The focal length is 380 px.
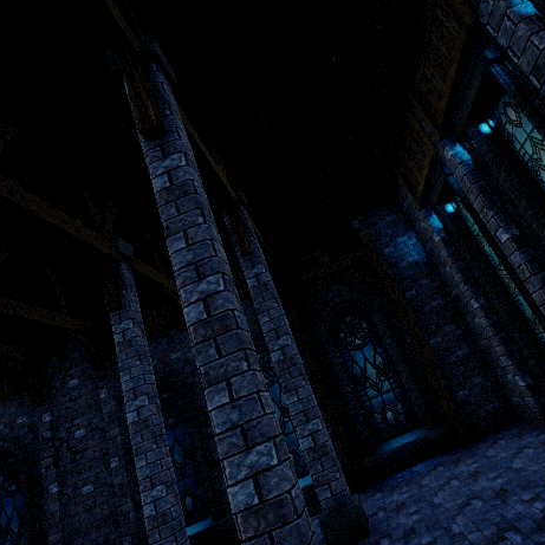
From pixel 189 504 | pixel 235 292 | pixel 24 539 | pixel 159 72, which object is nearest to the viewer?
pixel 235 292

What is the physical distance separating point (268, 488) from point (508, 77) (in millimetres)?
5879

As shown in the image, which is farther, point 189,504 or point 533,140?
point 189,504

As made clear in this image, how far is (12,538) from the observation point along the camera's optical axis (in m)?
11.9

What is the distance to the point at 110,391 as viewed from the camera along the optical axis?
39.6 feet

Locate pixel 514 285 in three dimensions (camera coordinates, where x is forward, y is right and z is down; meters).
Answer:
(6.92, 4.73, 0.25)

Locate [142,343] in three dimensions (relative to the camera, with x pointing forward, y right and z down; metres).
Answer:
(8.51, -2.72, 1.49)

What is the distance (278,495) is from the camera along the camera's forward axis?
316 cm

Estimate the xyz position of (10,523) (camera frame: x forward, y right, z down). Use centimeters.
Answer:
(1206, -738, 710)

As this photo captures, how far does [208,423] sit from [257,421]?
8468 millimetres

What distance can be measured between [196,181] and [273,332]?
403 cm

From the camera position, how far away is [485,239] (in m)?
8.05

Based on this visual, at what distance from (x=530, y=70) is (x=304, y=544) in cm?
549

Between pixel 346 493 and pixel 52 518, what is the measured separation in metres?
9.07

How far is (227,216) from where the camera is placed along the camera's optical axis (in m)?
8.52

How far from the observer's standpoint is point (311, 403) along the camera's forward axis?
7.13m

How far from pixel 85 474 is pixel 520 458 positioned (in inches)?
437

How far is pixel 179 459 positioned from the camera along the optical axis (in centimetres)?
1146

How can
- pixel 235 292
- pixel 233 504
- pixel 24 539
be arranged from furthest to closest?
pixel 24 539 > pixel 235 292 > pixel 233 504

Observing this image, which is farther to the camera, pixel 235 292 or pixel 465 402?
pixel 465 402

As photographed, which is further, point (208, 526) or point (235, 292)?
point (208, 526)

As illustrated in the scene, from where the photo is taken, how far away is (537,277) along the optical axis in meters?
5.89

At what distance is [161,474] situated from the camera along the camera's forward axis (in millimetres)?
7414
